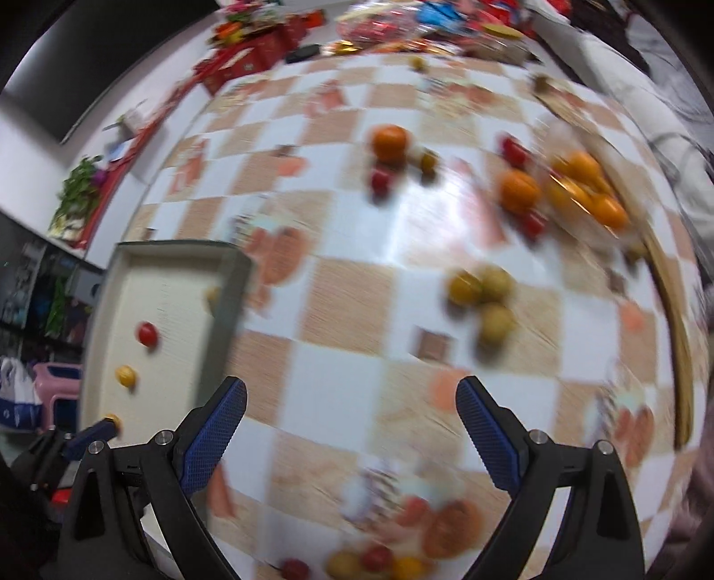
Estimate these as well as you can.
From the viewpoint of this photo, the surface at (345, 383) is 177 millimetres away.
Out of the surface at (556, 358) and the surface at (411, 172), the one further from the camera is the surface at (411, 172).
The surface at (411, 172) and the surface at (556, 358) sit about 189 millimetres from each other.
